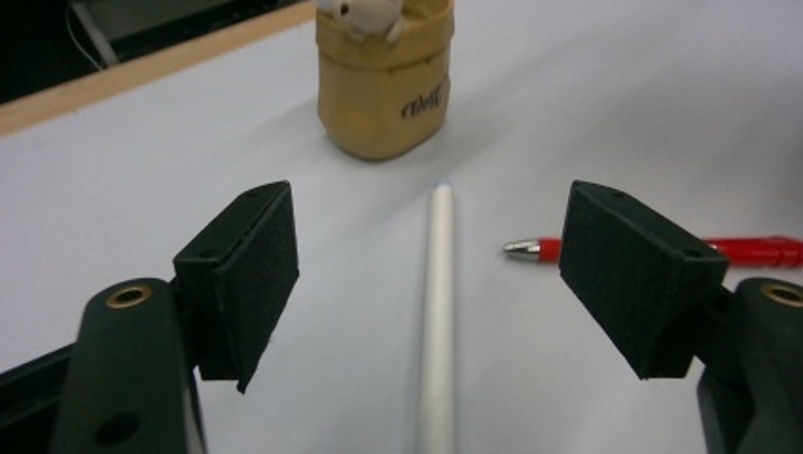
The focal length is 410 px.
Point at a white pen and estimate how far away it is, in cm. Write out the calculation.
Location: (438, 311)
Edges: (423, 317), (453, 317)
Size in pixels = 453 − 423 = 30 px
True size ≈ 1.3 cm
Depth = focal length × true size ÷ size in pixels = 410 × 1.3 ÷ 30 = 17.8 cm
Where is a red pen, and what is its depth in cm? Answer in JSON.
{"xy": [758, 250], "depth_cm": 18.8}
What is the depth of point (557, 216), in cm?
21.9
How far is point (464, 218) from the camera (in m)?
0.222
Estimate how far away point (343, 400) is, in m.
0.160
